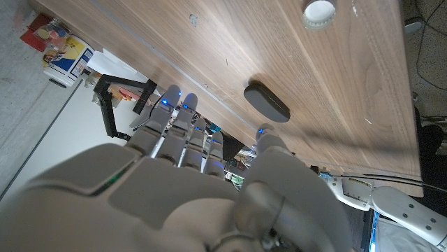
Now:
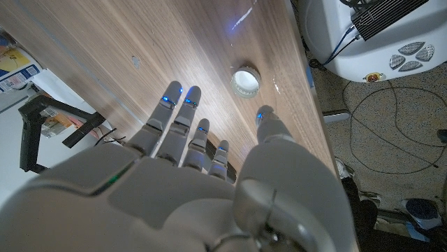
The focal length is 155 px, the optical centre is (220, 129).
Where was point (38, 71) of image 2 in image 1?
[92, 54]
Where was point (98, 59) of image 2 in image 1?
[154, 26]
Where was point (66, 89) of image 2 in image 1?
[117, 66]
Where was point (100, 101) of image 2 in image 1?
[154, 68]
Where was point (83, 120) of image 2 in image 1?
[140, 90]
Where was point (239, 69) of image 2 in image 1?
[311, 2]
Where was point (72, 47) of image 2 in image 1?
[128, 20]
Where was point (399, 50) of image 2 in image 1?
out of view
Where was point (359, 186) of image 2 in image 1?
[422, 111]
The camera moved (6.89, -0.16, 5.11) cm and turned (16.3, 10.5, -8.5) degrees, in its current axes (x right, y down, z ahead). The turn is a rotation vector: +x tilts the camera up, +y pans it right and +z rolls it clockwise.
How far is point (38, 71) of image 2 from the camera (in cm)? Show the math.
In image 1: (92, 54)
Lens distortion: small, but non-square pixels can throw off triangulation
Estimated depth: about 71.8 cm
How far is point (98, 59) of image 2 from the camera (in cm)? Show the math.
In image 1: (154, 26)
Lens distortion: small, but non-square pixels can throw off triangulation
Estimated depth: about 34.7 cm
